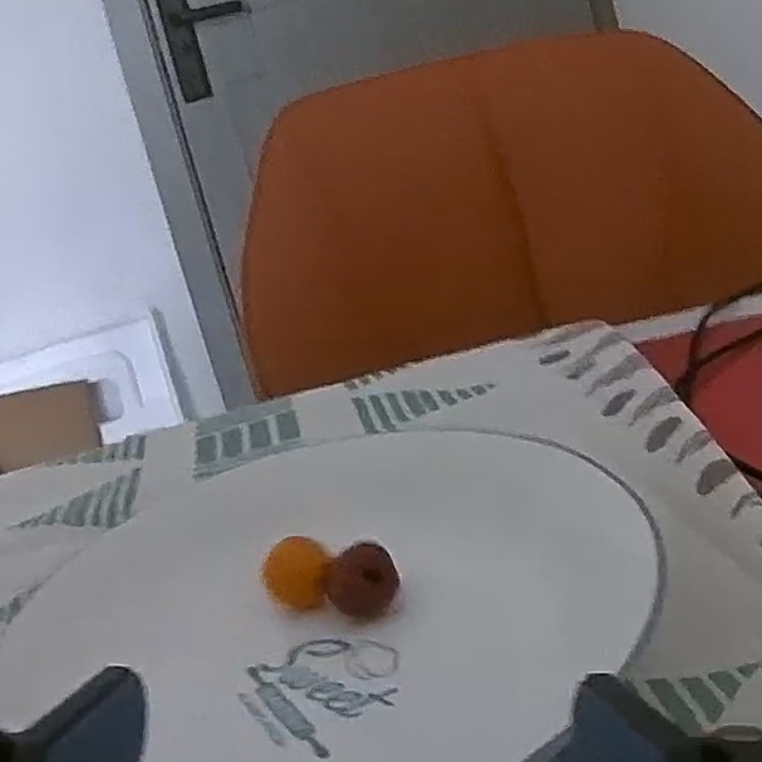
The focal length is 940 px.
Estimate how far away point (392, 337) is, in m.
0.73
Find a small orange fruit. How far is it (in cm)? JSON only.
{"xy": [295, 570], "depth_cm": 32.7}
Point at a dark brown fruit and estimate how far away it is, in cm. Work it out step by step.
Pixel: (364, 581)
Opposite edges: (337, 609), (390, 556)
Apparent span = sqrt((390 - 337)^2 + (609 - 556)^2) = 75 px
True span ≈ 2.5 cm
Depth = focal length * true span / apparent span = 940 * 2.5 / 75 = 31.3 cm
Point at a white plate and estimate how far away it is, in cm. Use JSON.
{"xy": [301, 740], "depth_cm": 26.7}
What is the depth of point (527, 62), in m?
0.77
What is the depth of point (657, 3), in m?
1.38
